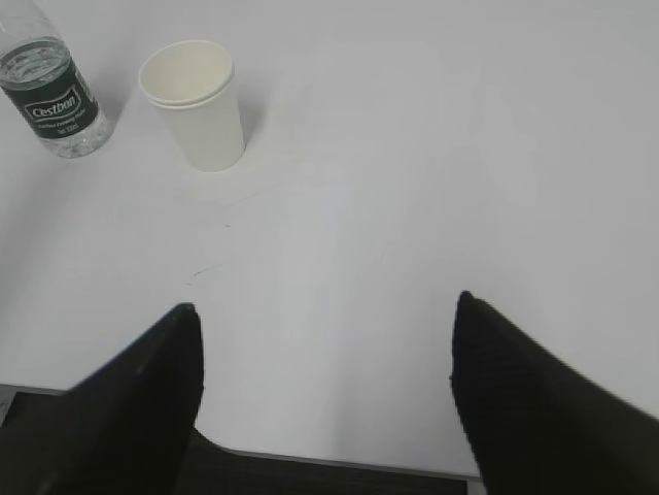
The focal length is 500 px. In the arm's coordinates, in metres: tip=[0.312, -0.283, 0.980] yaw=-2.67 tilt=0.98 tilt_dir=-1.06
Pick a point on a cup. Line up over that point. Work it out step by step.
Cup: pixel (196, 103)
Where the gripper would land: (342, 461)
Gap right in the image ≈ -0.097 m
Gap up in the image ≈ 0.228 m
Image right, in the arm's axes = (cos(yaw), sin(yaw)) = (cos(-2.67), sin(-2.67)) = (-0.891, -0.454)
Image up, in the arm's axes = (-sin(yaw), cos(yaw)) = (0.454, -0.891)
Move = gap right × image right + gap up × image up = -0.097 × (-0.891, -0.454) + 0.228 × (0.454, -0.891) = (0.190, -0.159) m
Goal = tip + move = (0.312, -0.283) + (0.190, -0.159) = (0.502, -0.442) m
Length of the move = √(0.190² + (-0.159)²) = 0.248 m
Lined up to begin with (within 0.02 m)? 0.248 ≥ 0.02, so no
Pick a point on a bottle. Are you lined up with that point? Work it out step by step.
Bottle: pixel (51, 93)
Where the gripper would land: (342, 461)
Gap right in the image ≈ -0.222 m
Gap up in the image ≈ 0.267 m
Image right, in the arm's axes = (cos(yaw), sin(yaw)) = (cos(-2.67), sin(-2.67)) = (-0.891, -0.454)
Image up, in the arm's axes = (-sin(yaw), cos(yaw)) = (0.454, -0.891)
Move = gap right × image right + gap up × image up = -0.222 × (-0.891, -0.454) + 0.267 × (0.454, -0.891) = (0.319, -0.137) m
Goal = tip + move = (0.312, -0.283) + (0.319, -0.137) = (0.631, -0.420) m
Length of the move = √(0.319² + (-0.137)²) = 0.347 m
Lined up (within 0.02 m)? 0.347 ≥ 0.02, so no
